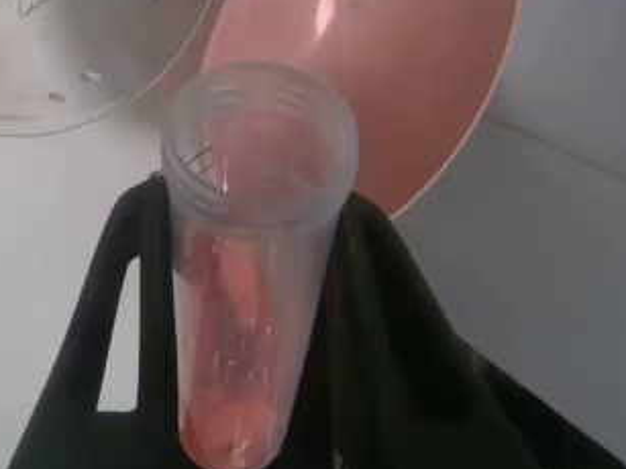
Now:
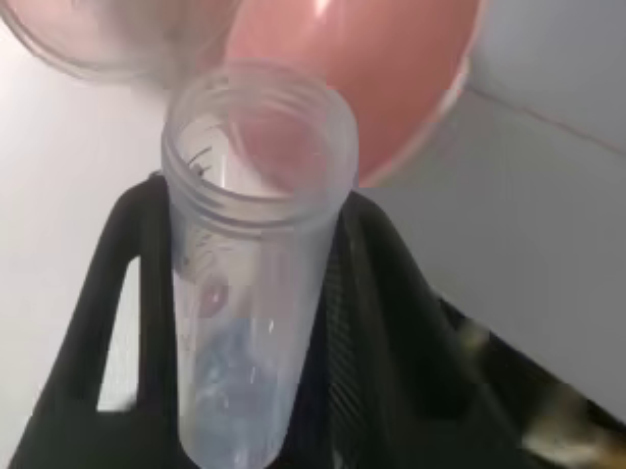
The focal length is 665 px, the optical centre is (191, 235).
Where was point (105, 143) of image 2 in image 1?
[66, 179]
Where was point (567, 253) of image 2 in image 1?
[607, 304]
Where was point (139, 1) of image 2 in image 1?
[104, 13]
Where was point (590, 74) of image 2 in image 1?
out of view
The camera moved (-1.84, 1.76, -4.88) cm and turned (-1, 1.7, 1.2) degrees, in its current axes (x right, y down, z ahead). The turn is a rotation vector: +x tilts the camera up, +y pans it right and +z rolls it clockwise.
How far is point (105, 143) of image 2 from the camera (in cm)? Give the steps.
In image 1: (66, 179)
Lens distortion: small
Corrected for the turn = (66, 179) rotated by (1, -1.7, -1.2) degrees = (44, 170)
Shift in x = 44 − 105 = -61 px
Pixels from centre = 44 − 191 = -147 px
Depth = (focal length × move right − pixels from centre × move ahead) / shift = (665 × (-1.84) − (-147) × (-4.88)) / (-61) = (-1223.6 − 717.36) / (-61) = -1940.96 / (-61) = 31.8 cm
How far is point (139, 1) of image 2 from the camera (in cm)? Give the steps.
In image 1: (104, 13)
Lens distortion: small
Corrected for the turn = (104, 13) rotated by (1, -1.7, -1.2) degrees = (78, 1)
Shift in x = 78 − 139 = -61 px
Pixels from centre = 78 − 191 = -113 px
Depth = (focal length × move right − pixels from centre × move ahead) / shift = (665 × (-1.84) − (-113) × (-4.88)) / (-61) = (-1223.6 − 551.44) / (-61) = -1775.04 / (-61) = 29.1 cm
